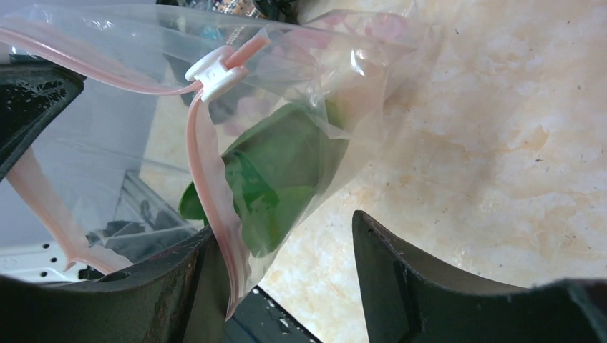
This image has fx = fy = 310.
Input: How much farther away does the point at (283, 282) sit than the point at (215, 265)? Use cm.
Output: Just about 29.7 centimeters.
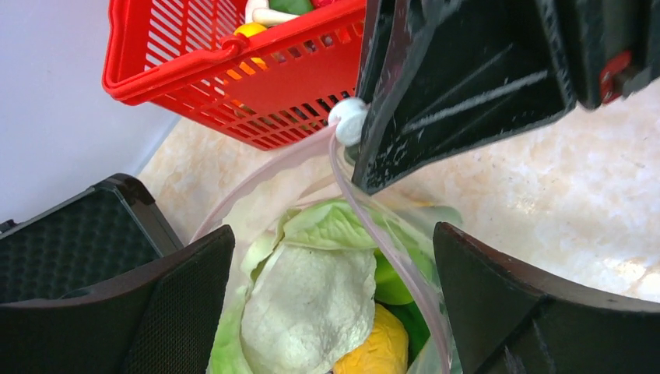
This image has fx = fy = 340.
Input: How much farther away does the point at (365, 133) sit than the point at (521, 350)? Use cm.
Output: Just about 4.5 centimeters.
